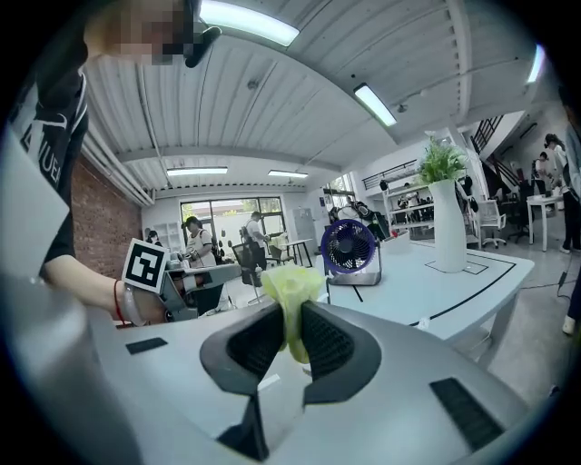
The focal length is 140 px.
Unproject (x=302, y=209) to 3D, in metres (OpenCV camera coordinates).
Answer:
(0.384, -0.915, 5.154)

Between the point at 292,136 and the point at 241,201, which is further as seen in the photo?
the point at 241,201

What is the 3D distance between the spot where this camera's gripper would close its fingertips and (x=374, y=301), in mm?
267

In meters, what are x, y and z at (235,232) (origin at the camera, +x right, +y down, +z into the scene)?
(-1.904, -0.012, 4.361)

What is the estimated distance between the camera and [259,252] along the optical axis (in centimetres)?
226.4

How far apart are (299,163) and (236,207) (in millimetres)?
2538

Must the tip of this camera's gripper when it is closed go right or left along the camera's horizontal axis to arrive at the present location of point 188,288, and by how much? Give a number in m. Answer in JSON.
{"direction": "left", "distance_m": 0.158}

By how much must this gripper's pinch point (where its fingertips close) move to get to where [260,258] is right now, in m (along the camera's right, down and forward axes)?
(-0.521, 0.365, 2.119)

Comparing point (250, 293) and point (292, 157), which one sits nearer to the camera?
point (250, 293)

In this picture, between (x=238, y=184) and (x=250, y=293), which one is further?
(x=238, y=184)

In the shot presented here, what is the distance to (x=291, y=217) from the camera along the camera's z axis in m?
4.919

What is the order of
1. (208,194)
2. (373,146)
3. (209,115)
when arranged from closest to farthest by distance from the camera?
1. (209,115)
2. (373,146)
3. (208,194)

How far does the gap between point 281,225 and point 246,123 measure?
3594 millimetres

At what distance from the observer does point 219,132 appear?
186.9 centimetres

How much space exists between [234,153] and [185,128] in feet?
3.384

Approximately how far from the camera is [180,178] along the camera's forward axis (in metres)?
2.812

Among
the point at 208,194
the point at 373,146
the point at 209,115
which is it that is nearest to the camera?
the point at 209,115

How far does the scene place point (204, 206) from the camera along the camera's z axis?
12.714 ft

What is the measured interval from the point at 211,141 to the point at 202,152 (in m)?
0.253

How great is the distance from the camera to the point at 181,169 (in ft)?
6.548

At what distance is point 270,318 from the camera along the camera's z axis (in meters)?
0.089

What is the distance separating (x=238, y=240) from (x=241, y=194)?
61.63 inches

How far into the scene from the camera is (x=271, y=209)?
498.3cm

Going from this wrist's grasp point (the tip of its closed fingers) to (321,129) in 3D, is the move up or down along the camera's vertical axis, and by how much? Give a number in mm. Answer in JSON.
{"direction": "up", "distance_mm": 2137}

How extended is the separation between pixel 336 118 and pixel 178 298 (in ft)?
10.048

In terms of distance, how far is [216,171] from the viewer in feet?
8.090

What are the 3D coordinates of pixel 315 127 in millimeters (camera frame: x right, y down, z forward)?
(443, -2059, 2257)
